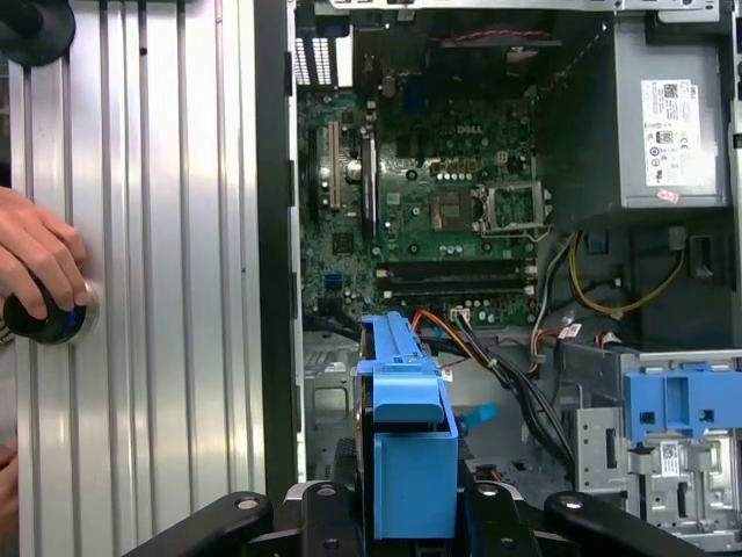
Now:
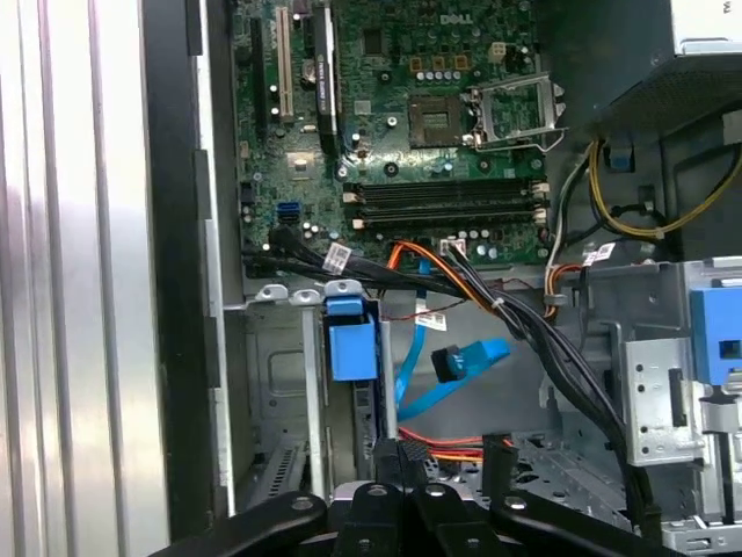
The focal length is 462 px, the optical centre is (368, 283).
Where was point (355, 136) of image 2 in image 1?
[387, 223]
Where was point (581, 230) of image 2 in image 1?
[563, 299]
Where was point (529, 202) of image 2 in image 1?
[522, 278]
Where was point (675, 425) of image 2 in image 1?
[608, 467]
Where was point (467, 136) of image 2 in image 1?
[475, 223]
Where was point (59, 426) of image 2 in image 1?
[148, 438]
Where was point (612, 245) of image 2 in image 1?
[579, 325]
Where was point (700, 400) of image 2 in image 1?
[628, 451]
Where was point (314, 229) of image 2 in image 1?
[353, 295]
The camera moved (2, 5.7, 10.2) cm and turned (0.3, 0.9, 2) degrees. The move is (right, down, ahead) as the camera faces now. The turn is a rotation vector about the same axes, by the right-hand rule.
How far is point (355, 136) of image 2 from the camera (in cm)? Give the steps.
In image 1: (387, 223)
Lens distortion: small
Corrected for the turn = (387, 223) rotated by (-0.3, -0.9, -2) degrees = (378, 225)
Disparity in y = 225 - 136 = 89 px
Pixels from centre = 225 - 283 = -58 px
Depth = (focal length * move down - pixels from centre * move ahead) / disparity = (462 * 5.7 - (-58) * 10.2) / 89 = (2633.4 - (-591.6)) / 89 = 3225 / 89 = 36.2 cm
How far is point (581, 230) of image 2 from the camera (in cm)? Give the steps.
In image 1: (563, 299)
Lens distortion: small
Corrected for the turn = (563, 299) rotated by (-0.3, -0.9, -2) degrees = (555, 295)
Disparity in y = 295 - 230 = 65 px
Pixels from centre = 295 - 283 = 12 px
Depth = (focal length * move down - pixels from centre * move ahead) / disparity = (462 * 5.7 - 12 * 10.2) / 65 = (2633.4 - 122.4) / 65 = 2511 / 65 = 38.6 cm
